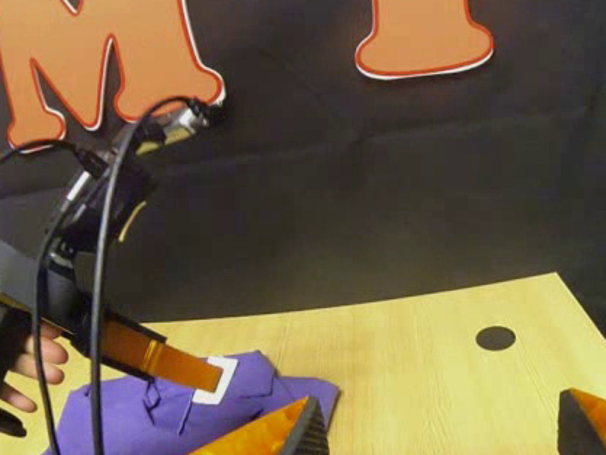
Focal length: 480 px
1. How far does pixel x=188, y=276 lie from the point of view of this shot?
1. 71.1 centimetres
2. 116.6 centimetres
1
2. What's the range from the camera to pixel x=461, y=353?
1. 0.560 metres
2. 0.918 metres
1
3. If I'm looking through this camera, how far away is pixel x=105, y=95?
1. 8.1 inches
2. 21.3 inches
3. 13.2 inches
2
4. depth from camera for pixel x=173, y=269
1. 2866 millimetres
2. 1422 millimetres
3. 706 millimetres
3
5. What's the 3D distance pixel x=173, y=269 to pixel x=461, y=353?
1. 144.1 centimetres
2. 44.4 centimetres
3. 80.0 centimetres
2
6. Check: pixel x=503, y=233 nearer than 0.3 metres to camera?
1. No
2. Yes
1
